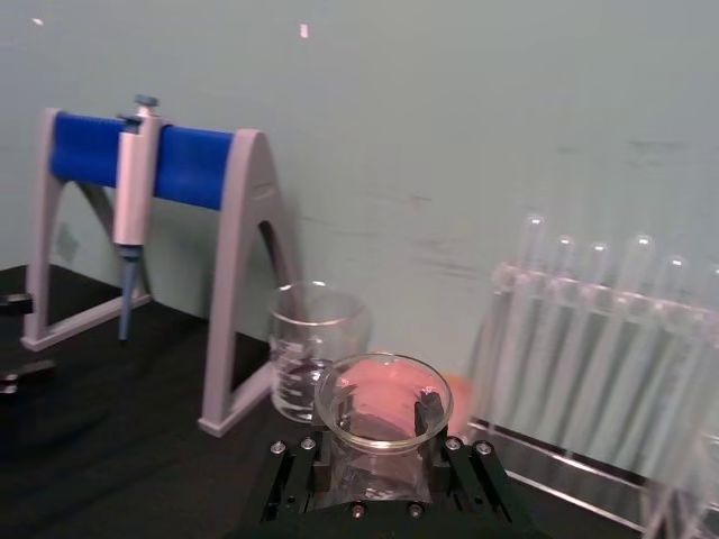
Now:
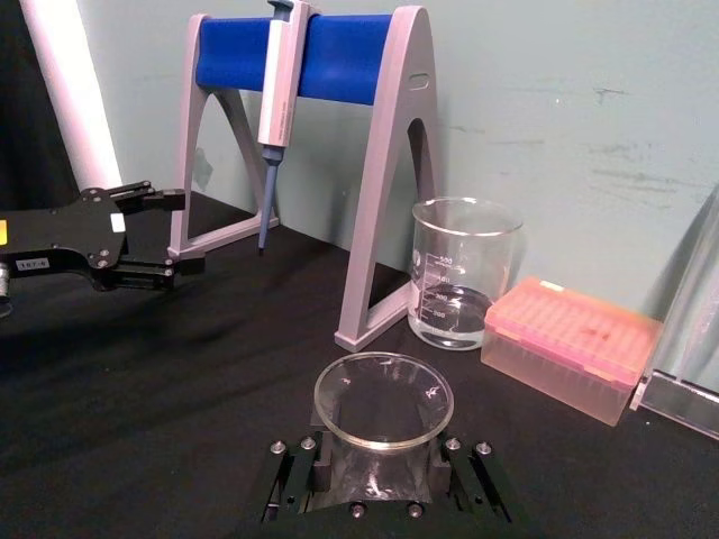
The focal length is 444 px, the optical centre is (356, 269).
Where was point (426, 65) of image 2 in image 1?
[268, 177]
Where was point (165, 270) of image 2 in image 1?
[7, 386]
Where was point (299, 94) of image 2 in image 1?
[155, 195]
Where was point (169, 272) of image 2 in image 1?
[11, 388]
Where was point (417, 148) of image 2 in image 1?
[269, 241]
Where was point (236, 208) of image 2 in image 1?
[104, 284]
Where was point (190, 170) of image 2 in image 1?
[47, 256]
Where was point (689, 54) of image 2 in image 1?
[469, 176]
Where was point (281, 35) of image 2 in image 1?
[132, 146]
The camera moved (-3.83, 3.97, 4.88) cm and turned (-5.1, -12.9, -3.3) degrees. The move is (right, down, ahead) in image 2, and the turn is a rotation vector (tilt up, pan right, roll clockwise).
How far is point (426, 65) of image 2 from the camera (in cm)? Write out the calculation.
Same point in image 1: (268, 177)
Lens distortion: small
Corrected for the turn = (268, 177) rotated by (5.1, 12.9, 3.3) degrees = (375, 135)
Parallax in y = 135 - 65 = 70 px
Pixels from centre = 135 - 269 = -134 px
Depth = (focal length * move down - pixels from centre * move ahead) / parallax = (444 * 3.97 - (-134) * 4.88) / 70 = (1762.68 - (-653.92)) / 70 = 2416.6 / 70 = 34.5 cm
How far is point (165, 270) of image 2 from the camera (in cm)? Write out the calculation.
Same point in image 1: (7, 386)
Lens distortion: small
Corrected for the turn = (7, 386) rotated by (5.1, 12.9, 3.3) degrees = (146, 318)
Parallax in y = 318 - 270 = 48 px
Pixels from centre = 318 - 269 = 49 px
Depth = (focal length * move down - pixels from centre * move ahead) / parallax = (444 * 3.97 - 49 * 4.88) / 48 = (1762.68 - 239.12) / 48 = 1523.56 / 48 = 31.7 cm
